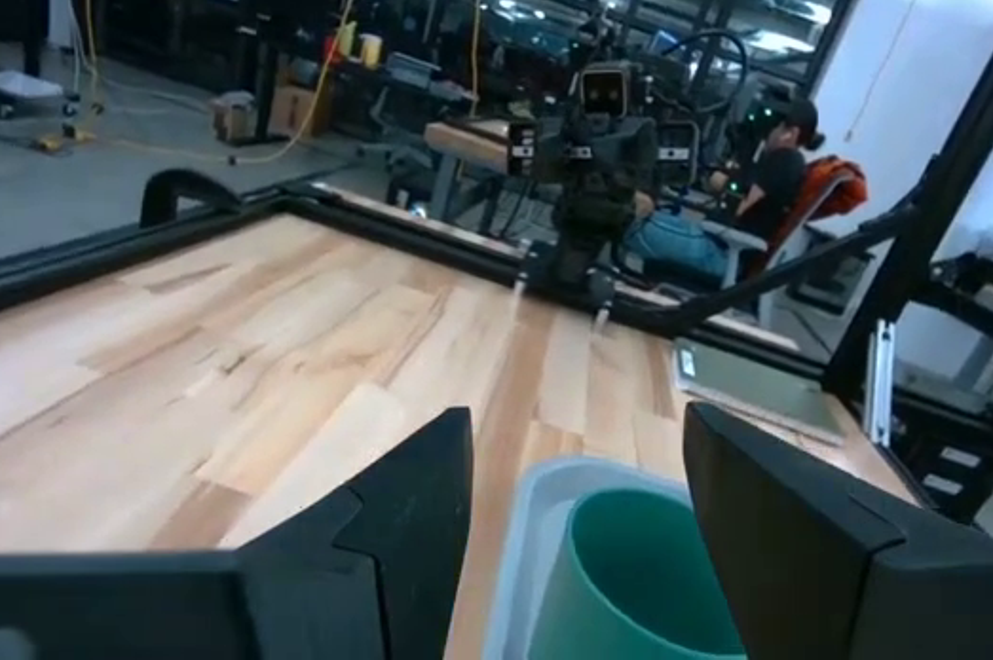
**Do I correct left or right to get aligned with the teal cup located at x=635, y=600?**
right

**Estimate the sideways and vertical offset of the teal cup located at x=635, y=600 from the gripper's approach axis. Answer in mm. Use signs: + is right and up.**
[37, -141]

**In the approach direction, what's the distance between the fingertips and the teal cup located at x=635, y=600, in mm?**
105

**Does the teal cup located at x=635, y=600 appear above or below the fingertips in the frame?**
below

